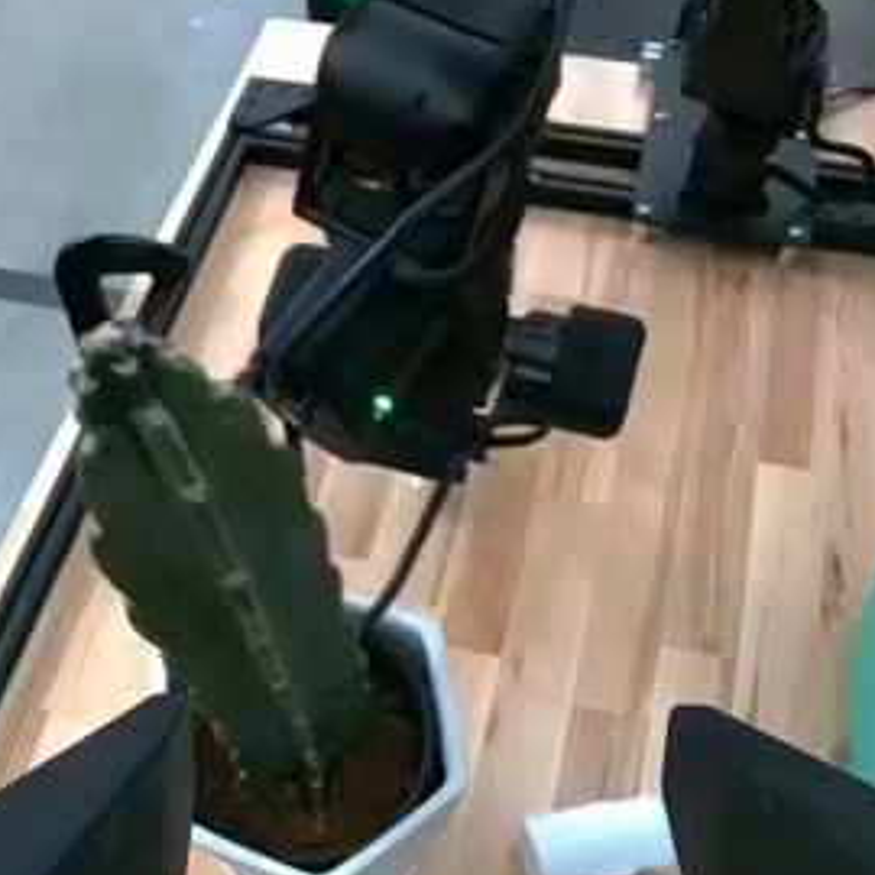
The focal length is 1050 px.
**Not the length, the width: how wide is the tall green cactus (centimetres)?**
6.3

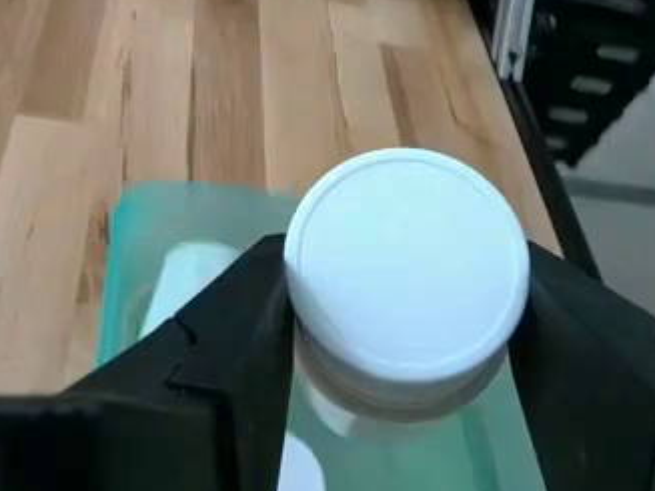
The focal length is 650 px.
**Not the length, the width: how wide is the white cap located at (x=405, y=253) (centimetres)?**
3.3

